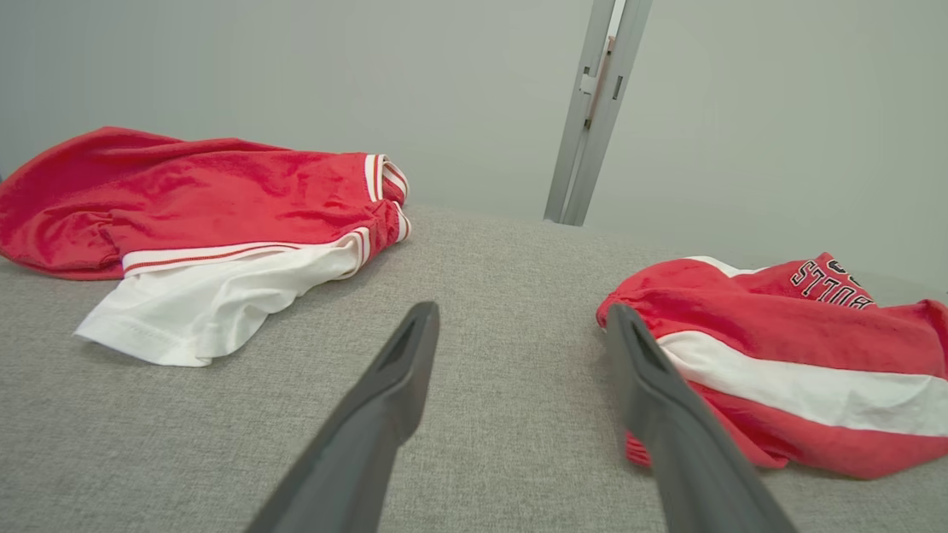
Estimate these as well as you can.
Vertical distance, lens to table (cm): 18.8
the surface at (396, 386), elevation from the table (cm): 12.3
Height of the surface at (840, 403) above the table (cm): 3.4
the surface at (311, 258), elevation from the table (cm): 3.2
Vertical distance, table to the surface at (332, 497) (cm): 12.3
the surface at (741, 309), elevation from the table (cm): 6.0
